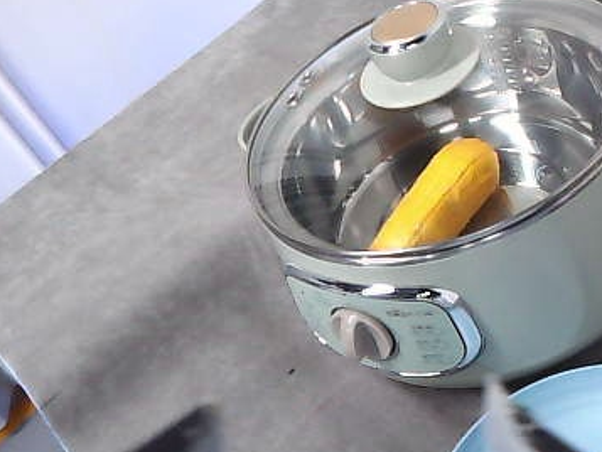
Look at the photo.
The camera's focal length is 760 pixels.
**How far from the steamer near column 547, row 277 is the yellow corn near column 434, row 194? In mm, please. Answer in a sentence.**
The direct distance between the yellow corn near column 434, row 194 and the steamer near column 547, row 277 works out to 113 mm.

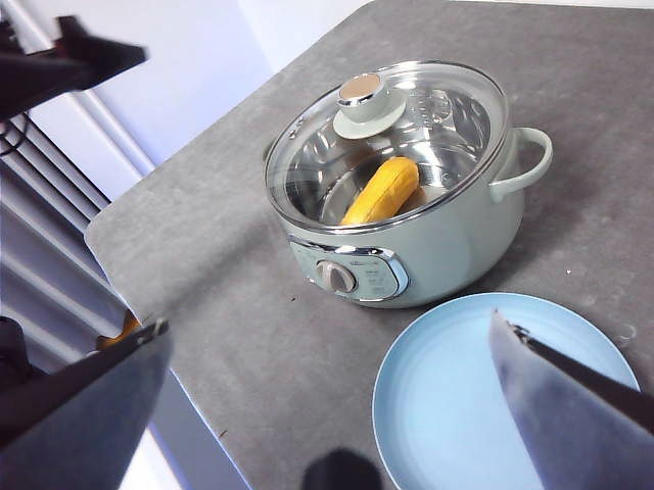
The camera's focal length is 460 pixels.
**How far from the spot at pixel column 615, row 66 is the corn near column 381, row 190? In mm, please. Answer in a sentence.**
The direct distance between the corn near column 381, row 190 and the spot at pixel column 615, row 66 works out to 371 mm.

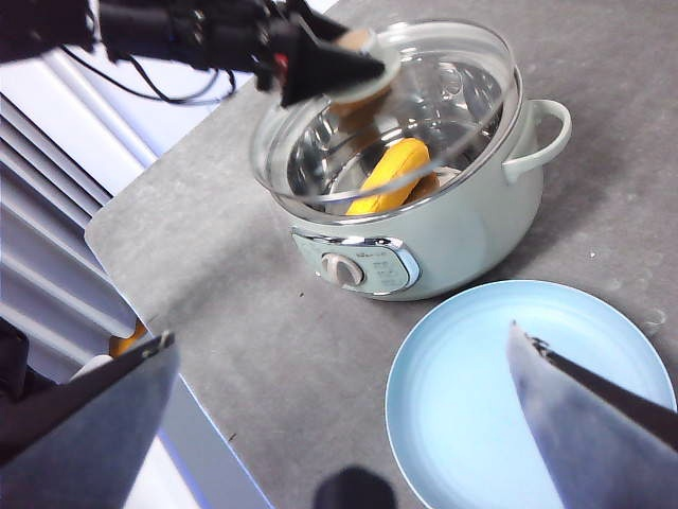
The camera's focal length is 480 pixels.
**How far from the spot at pixel column 408, row 437 is the steamer near column 466, row 227? In mm, please. Answer in a sentence.**
The direct distance between the steamer near column 466, row 227 and the spot at pixel column 408, row 437 works out to 171 mm.

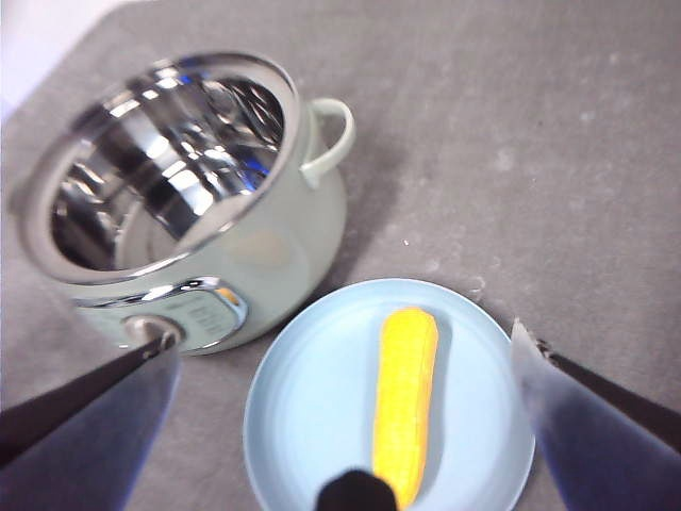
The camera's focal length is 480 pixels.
**How far from the steamer near column 267, row 249 is the plate near column 309, row 410? In mm, please. Answer in a sentence.**
The direct distance between the plate near column 309, row 410 and the steamer near column 267, row 249 works out to 125 mm.

